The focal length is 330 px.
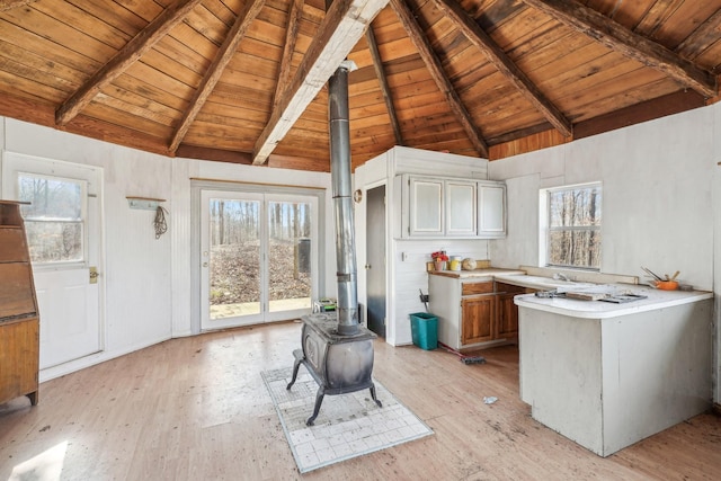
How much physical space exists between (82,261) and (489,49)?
4.96m

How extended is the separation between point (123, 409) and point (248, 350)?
1.52 meters

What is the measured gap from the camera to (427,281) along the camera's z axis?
175 inches

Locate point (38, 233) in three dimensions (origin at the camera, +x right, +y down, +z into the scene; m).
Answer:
(-3.28, -0.07, 3.37)

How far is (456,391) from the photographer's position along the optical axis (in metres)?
3.08

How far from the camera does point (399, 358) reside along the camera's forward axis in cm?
390

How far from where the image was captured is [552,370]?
245 cm

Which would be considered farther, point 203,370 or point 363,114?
point 363,114

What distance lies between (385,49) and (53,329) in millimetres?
4804

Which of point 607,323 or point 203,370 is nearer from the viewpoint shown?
point 607,323

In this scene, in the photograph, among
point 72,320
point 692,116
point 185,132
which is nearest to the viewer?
point 692,116

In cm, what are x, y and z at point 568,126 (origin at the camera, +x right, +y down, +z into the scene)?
(243, -133, 386)

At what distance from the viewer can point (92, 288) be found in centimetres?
380

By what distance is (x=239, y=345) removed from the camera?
440 centimetres

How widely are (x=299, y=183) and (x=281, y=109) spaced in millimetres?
2050

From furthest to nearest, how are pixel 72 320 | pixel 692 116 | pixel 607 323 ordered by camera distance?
pixel 72 320 > pixel 692 116 > pixel 607 323

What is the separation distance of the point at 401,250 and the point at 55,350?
394cm

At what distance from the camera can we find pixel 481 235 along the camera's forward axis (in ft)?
14.8

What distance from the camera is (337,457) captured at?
2.15 m

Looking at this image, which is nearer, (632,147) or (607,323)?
(607,323)

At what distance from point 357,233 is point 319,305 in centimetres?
127

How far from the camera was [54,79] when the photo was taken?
3219 mm

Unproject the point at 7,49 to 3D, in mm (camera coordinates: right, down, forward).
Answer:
(-3013, -1634, 2812)
